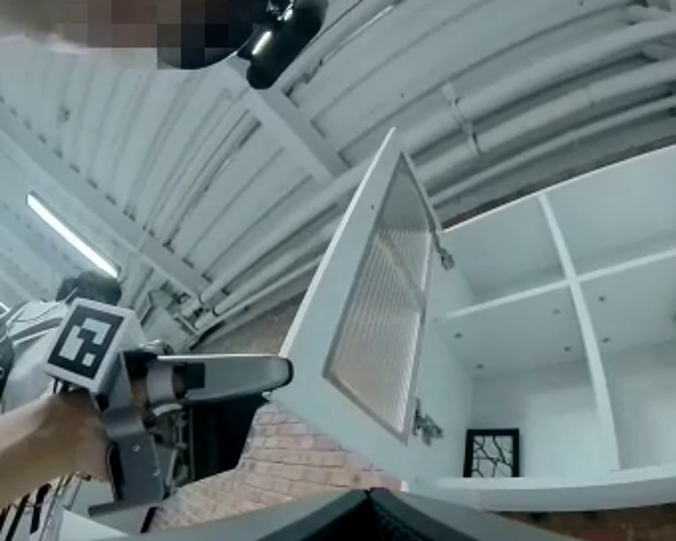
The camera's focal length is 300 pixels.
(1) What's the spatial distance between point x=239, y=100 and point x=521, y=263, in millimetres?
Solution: It comes to 1523 millimetres.
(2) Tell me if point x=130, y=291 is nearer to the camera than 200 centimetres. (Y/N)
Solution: N
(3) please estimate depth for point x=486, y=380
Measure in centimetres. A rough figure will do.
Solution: Somewhere near 63 centimetres.
